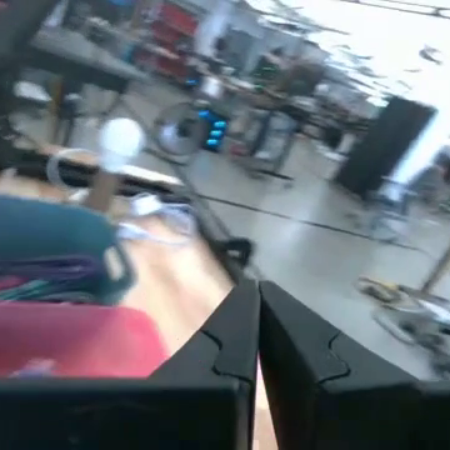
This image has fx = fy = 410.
Panning which way, right or left, would be sensible if you want the white light bulb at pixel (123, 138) centred in the shot?
left
A puck slides from the white light bulb horizontally toward the right border of the image. Will it go over the image's central vertical line?
yes
